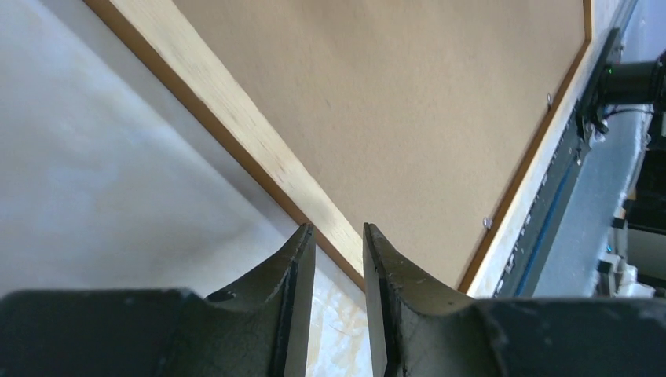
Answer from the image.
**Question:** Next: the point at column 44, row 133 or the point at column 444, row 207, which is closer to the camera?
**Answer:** point at column 44, row 133

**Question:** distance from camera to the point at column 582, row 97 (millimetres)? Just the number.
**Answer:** 484

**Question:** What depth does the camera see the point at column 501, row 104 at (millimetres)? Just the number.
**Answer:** 293

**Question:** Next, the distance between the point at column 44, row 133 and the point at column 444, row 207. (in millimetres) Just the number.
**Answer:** 232

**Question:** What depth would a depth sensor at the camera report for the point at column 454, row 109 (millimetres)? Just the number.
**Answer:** 243

